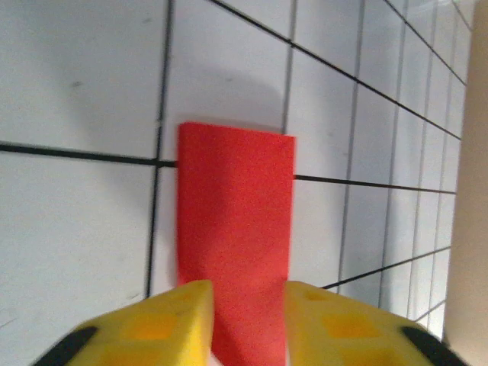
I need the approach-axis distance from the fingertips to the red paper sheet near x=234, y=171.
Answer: 11.2 centimeters.
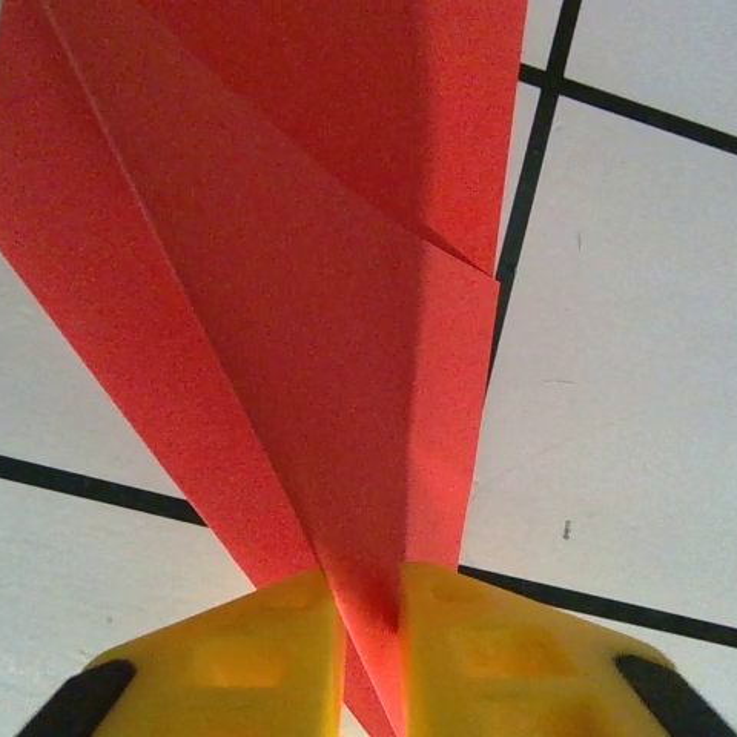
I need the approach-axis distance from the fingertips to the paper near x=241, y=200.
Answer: 4.6 centimeters.
